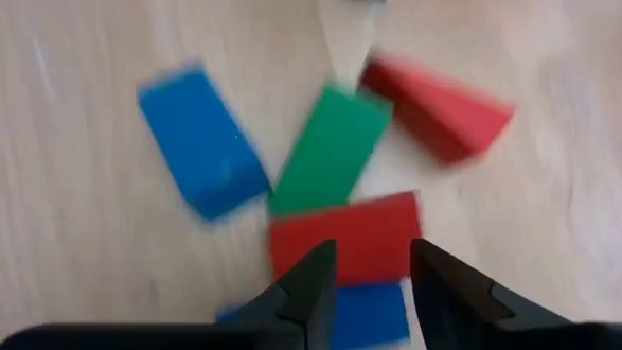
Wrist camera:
Given the red block at (x=344, y=235) and the blue bar at (x=201, y=138), the object closer to the gripper's fingertips is the red block.
For the red wedge at (x=437, y=105) to be centred across the width of the image, it must move to the left.
The side of the image the blue bar at (x=201, y=138) must move toward to reach the small blue block at (x=366, y=313) is the right.
Considering only the image's vertical axis, the way the green bar at (x=330, y=150) lies from the small blue block at (x=366, y=313) is up.
Looking at the green bar at (x=330, y=150), you'd find the gripper off to the right in this shot.
